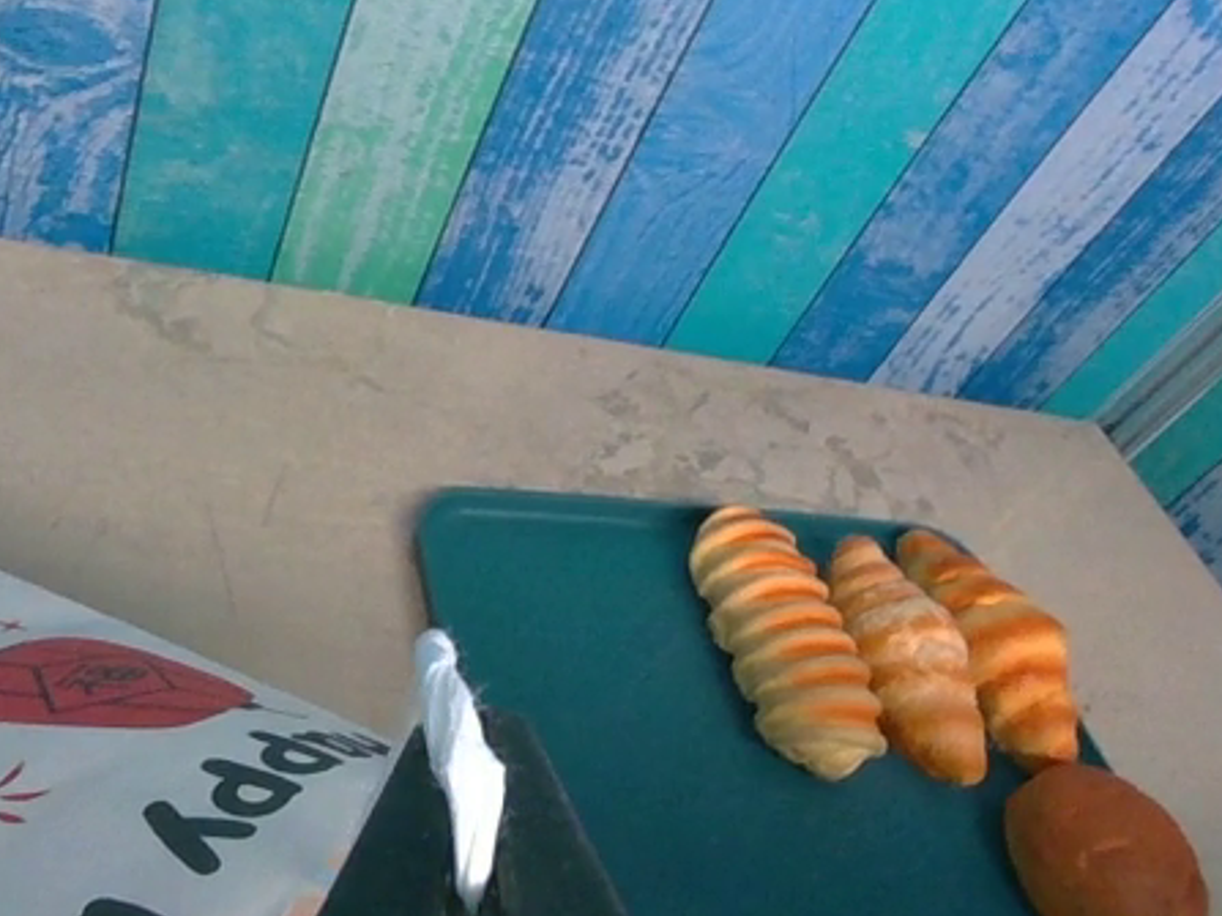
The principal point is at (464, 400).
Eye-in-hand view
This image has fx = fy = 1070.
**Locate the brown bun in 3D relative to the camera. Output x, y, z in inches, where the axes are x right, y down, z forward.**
(11.5, 8.3, 18.9)

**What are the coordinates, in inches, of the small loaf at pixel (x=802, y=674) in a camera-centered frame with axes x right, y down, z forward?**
(6.3, 5.1, 19.8)

